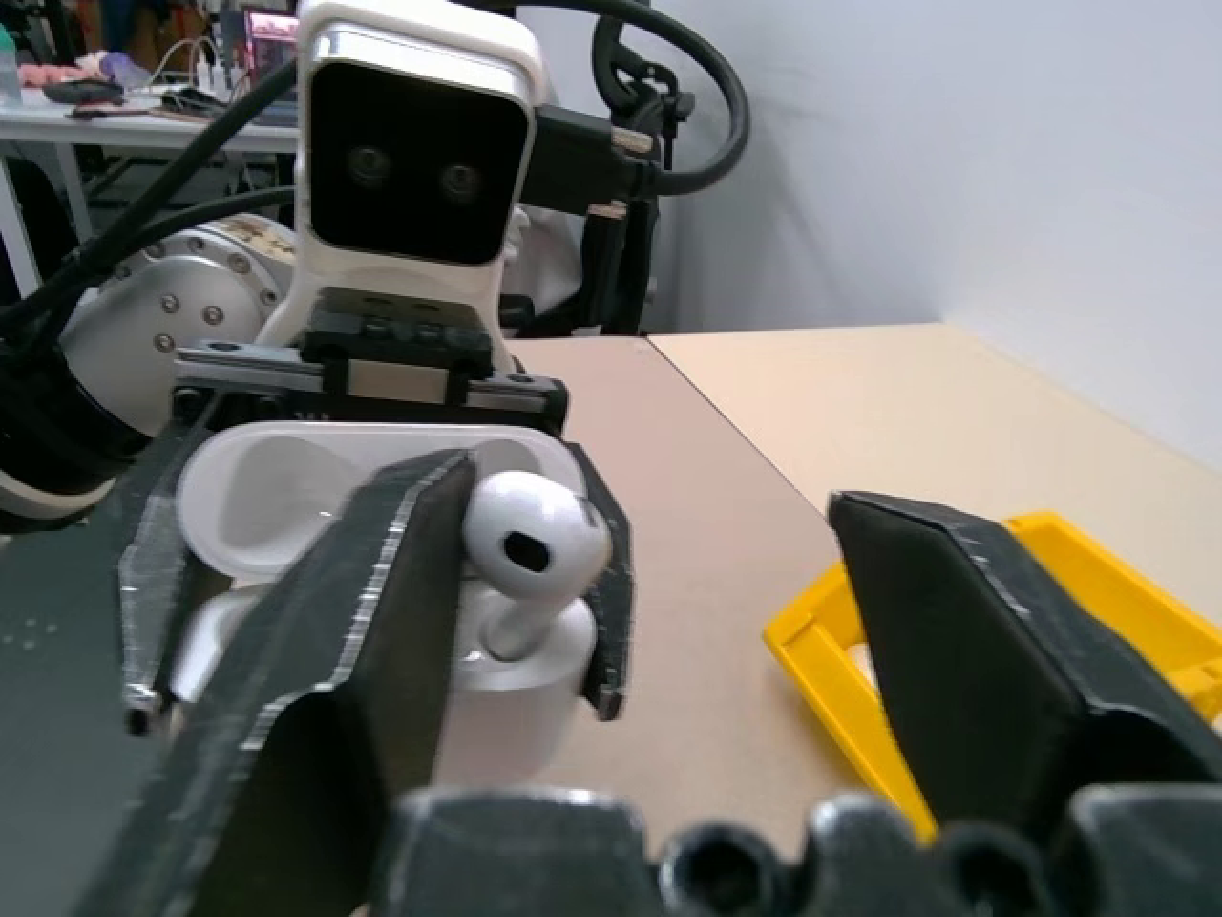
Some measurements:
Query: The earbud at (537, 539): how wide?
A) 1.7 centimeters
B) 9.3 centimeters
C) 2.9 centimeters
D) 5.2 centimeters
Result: A) 1.7 centimeters
